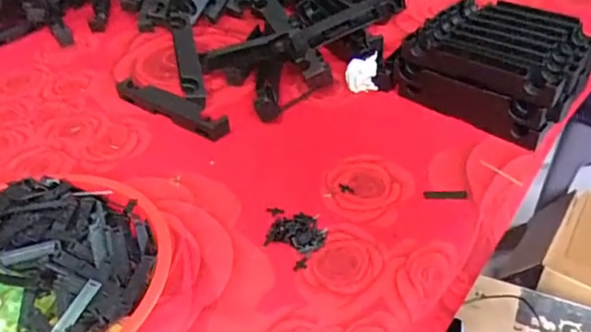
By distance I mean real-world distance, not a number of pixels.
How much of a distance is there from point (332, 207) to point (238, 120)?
0.206 metres

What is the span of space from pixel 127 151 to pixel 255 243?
241mm

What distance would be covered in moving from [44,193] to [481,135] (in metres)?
0.498

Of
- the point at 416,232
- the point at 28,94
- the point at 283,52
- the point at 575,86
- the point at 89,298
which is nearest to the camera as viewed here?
the point at 89,298

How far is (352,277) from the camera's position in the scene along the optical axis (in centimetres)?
49.9

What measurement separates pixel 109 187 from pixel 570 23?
60.7 centimetres

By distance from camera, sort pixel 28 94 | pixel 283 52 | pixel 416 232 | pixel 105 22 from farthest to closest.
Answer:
pixel 105 22 > pixel 28 94 > pixel 283 52 > pixel 416 232

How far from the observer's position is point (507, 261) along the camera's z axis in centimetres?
115.1

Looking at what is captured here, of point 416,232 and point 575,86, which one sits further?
point 575,86

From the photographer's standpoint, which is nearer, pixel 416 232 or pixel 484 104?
pixel 416 232

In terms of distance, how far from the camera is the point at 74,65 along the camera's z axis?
2.948 ft

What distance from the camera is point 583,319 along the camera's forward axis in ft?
2.659

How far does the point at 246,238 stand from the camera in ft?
1.800

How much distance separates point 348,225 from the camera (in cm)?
55.4

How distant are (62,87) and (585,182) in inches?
38.35

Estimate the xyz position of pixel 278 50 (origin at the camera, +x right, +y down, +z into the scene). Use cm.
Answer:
(-2.4, -16.1, 73.2)

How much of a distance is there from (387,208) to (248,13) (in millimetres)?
559

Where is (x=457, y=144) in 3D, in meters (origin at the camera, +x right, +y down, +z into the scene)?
(0.199, -0.027, 0.648)

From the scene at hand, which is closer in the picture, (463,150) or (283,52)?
(463,150)

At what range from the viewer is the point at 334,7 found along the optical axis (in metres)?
0.900

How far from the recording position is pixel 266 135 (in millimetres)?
688

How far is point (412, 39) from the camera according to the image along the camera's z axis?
0.688 meters

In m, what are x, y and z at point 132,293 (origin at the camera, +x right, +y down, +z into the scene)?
(-0.122, 0.096, 0.398)
